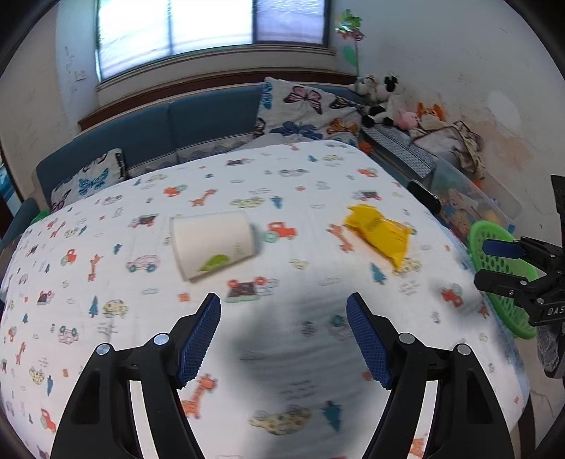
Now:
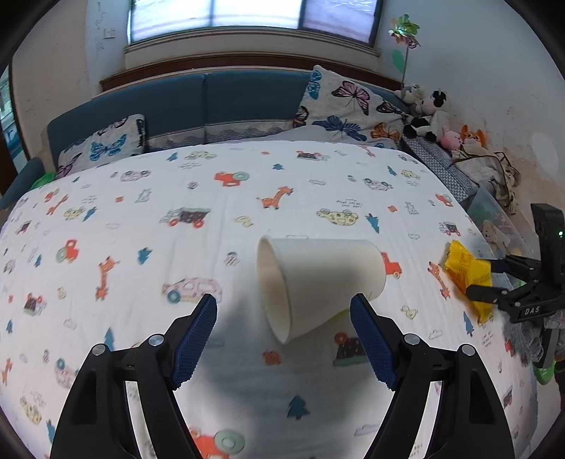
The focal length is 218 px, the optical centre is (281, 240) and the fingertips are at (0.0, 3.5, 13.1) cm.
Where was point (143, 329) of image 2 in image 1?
[115, 291]
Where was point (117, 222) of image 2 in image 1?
[101, 232]
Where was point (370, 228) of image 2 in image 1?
[272, 206]
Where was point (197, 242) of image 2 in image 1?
[148, 234]
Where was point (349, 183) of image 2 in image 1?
[264, 176]
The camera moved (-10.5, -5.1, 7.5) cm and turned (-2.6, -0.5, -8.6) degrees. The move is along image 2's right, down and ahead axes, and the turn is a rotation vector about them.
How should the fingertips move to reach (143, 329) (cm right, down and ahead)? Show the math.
Match in image 1: (115, 291)
Lens distortion: too large to triangulate
Depth by eye ≈ 14.3 cm
Right of the camera ≈ -11.4 cm
Down from the camera ≈ 7.3 cm
Offset = (right, down, depth) - fingertips = (-11.4, 7.3, 14.3) - (0.0, 3.5, 13.1) = (-11.4, 3.8, 1.2) cm
If I closed now, would that point be between the fingertips? no
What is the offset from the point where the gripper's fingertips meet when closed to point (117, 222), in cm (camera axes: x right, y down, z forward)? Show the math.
Match in image 1: (101, 232)
Lens distortion: too large to triangulate
Depth by eye ≈ 20.6 cm
Right of the camera ≈ -19.6 cm
Down from the camera ≈ -2.2 cm
Offset = (right, down, depth) - fingertips = (-19.6, -2.2, 20.6) - (0.0, 3.5, 13.1) = (-19.6, -5.7, 7.5) cm
If I closed now, would that point be between the fingertips? no
